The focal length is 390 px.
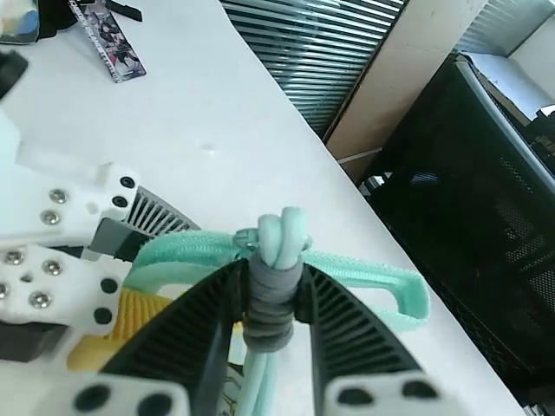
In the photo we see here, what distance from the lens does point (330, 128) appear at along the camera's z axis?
1460 millimetres

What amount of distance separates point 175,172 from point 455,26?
3.993 ft

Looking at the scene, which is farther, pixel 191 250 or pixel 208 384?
pixel 191 250

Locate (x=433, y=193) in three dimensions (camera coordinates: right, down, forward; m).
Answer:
(0.248, -0.024, 0.657)

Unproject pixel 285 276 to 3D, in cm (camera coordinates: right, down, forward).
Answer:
(0.0, 2.2, 12.3)

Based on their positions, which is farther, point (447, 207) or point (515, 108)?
point (515, 108)

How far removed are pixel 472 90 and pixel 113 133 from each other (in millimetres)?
456

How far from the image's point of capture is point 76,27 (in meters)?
0.520

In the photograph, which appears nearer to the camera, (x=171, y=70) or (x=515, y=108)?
(x=171, y=70)

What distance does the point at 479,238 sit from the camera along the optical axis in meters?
0.591

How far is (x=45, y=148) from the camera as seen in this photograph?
1.250 feet

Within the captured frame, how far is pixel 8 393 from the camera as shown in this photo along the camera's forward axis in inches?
10.02

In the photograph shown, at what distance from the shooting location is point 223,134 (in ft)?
1.734

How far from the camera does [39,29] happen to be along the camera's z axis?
461mm

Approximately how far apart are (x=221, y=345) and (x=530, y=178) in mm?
488

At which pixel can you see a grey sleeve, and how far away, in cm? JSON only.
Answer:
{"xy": [271, 299], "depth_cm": 12.7}

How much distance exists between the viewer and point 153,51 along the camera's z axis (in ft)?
1.881

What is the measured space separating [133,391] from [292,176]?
18.82 inches
